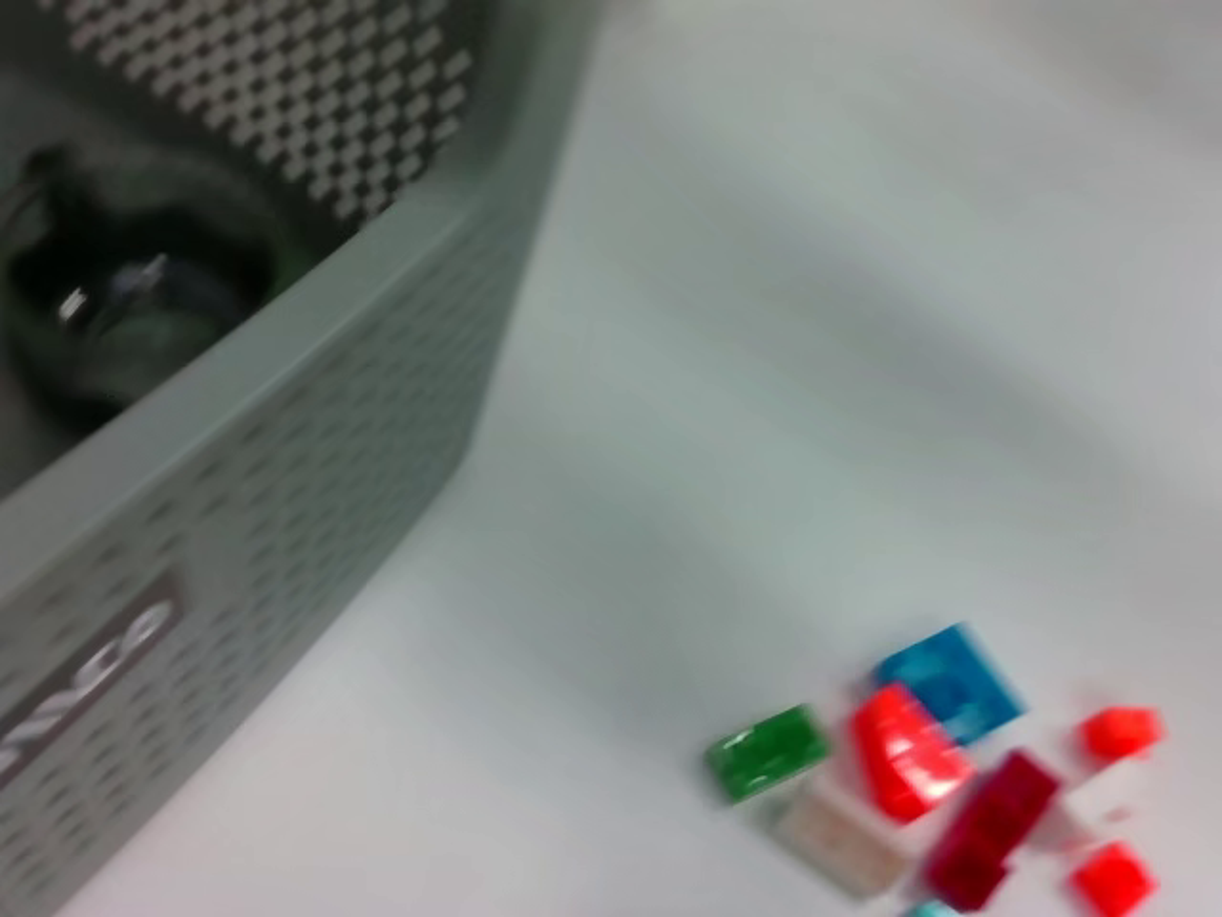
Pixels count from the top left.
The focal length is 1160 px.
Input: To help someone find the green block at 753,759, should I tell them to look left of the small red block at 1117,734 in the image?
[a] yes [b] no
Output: a
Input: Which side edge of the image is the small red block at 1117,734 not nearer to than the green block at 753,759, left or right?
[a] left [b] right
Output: a
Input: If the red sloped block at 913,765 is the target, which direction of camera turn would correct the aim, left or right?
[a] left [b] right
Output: b
